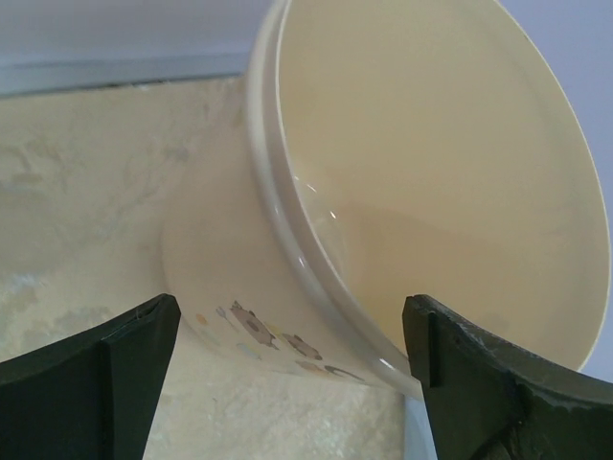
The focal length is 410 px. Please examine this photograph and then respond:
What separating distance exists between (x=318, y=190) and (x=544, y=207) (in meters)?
0.206

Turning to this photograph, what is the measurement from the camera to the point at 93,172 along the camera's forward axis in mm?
341

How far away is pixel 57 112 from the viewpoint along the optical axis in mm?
340

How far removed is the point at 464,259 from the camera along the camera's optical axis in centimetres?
31.2

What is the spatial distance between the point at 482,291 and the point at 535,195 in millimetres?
76

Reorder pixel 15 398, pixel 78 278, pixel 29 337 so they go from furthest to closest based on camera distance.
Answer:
pixel 78 278
pixel 29 337
pixel 15 398

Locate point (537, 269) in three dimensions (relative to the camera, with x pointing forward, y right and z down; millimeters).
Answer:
(265, 152, 26)

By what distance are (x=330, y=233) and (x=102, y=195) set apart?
0.685ft

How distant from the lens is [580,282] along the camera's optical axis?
0.243 meters

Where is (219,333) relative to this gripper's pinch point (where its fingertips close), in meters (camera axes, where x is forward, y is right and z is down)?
(0.139, -0.056, 0.045)

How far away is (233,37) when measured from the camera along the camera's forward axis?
42.3cm

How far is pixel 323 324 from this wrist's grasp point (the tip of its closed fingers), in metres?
0.012

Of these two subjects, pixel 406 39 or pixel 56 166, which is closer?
pixel 406 39

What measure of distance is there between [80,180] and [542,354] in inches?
13.80

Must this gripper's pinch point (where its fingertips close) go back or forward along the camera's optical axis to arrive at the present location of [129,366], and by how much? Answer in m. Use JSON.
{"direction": "back", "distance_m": 0.040}

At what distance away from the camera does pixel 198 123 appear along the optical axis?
1.319 feet

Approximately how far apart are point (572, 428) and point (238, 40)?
44.9 centimetres

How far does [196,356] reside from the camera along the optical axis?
0.344 metres

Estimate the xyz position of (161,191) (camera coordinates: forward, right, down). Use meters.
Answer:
(0.366, -0.128, -0.034)

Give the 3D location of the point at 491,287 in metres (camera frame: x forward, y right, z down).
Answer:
(0.286, 0.131, 0.040)

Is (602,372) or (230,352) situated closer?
(230,352)

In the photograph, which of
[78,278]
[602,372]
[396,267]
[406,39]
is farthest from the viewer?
[602,372]

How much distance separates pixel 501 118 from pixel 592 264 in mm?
112

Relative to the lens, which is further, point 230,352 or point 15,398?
point 230,352

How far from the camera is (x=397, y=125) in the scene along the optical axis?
32.2cm

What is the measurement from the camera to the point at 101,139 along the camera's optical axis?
0.352m

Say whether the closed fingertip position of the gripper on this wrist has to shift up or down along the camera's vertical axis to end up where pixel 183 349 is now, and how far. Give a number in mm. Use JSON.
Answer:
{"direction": "down", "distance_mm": 72}
